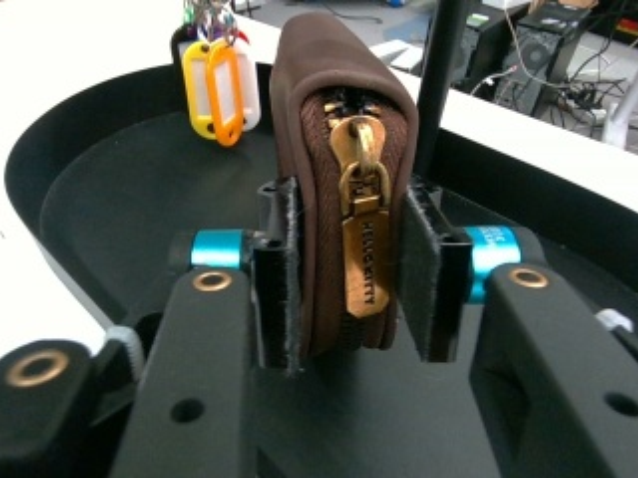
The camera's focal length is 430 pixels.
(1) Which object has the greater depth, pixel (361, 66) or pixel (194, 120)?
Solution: pixel (194, 120)
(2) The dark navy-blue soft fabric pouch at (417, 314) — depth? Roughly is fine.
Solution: not in this picture
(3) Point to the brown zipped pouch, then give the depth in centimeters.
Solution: (327, 90), 10 centimeters
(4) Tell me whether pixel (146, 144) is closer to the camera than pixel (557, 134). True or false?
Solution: true
